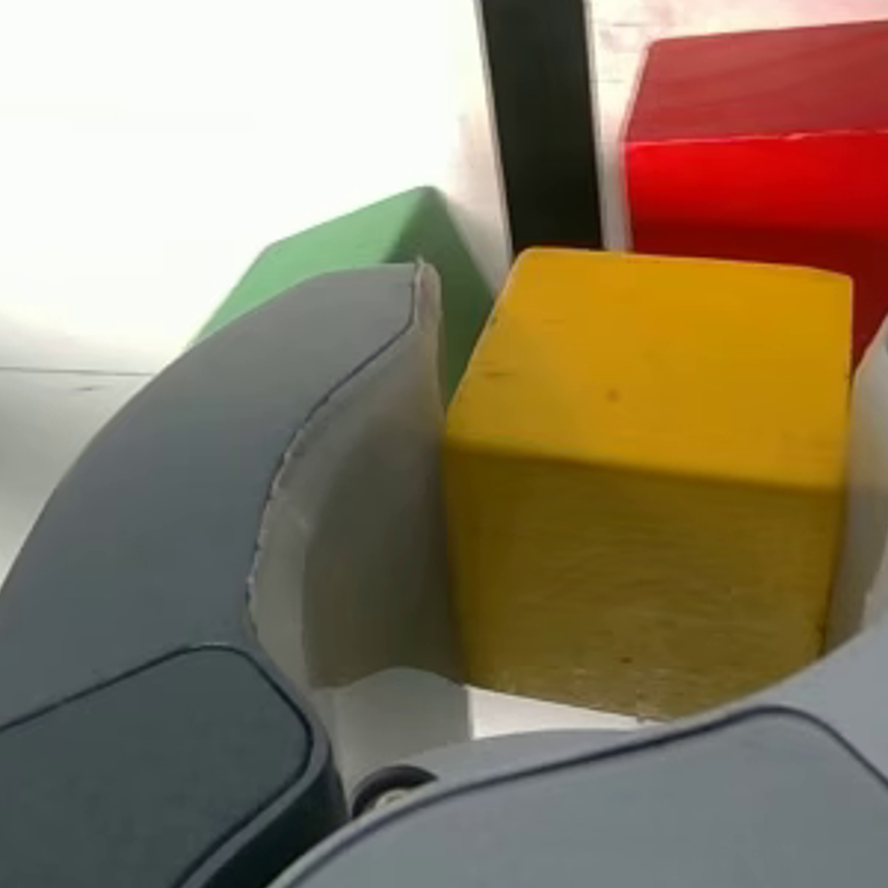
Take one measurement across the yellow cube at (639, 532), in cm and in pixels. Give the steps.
Physical size ≈ 5.1 cm
Opposite edges: (628, 711), (658, 259)
Size in the image = sqrt((658 - 628)^2 + (711 - 259)^2) = 453 px
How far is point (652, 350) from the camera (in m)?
0.12
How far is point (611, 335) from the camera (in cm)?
12.5
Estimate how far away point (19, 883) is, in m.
0.06
